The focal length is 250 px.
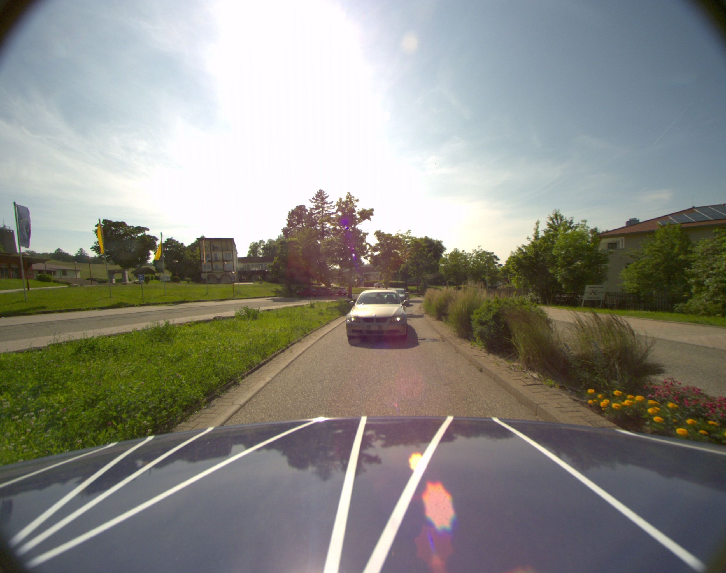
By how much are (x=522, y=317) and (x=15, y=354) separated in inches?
477

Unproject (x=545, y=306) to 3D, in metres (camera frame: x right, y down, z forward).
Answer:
(11.58, 1.12, 16.34)

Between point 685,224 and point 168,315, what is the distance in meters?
48.5

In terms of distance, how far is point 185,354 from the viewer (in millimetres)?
5403

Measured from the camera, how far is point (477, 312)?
640 centimetres

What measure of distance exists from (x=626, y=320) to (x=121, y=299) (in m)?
36.0

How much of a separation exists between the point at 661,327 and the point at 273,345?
490 inches

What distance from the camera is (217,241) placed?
69.9 metres

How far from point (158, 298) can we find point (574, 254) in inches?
1404

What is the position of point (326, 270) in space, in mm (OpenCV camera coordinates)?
(-7203, -3468, 48066)

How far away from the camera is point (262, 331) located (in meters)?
8.30

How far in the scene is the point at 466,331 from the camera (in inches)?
252

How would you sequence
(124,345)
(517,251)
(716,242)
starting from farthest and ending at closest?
(517,251) → (716,242) → (124,345)

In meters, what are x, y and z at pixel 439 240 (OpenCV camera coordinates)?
(23.54, -15.27, 79.74)

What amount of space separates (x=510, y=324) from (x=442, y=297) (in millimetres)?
6139

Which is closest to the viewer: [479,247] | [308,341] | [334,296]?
[308,341]

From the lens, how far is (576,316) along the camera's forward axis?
478 inches

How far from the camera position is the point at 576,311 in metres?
13.4

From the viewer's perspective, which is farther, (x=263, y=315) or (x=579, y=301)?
(x=579, y=301)

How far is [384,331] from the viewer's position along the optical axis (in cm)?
755

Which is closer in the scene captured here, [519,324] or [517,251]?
[519,324]

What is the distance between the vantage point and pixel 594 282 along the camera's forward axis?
528 inches

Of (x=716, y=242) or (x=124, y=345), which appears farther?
(x=716, y=242)
